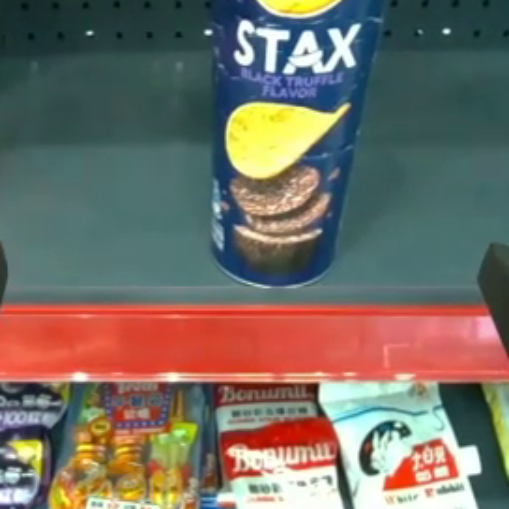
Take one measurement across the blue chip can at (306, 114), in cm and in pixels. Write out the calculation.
Actual size: about 5.9 cm
Edge pixels: (216, 114), (362, 114)
Size in pixels = 362 - 216 = 146 px
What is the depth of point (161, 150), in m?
0.397
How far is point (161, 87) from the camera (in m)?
0.459
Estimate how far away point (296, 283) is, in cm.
29.8
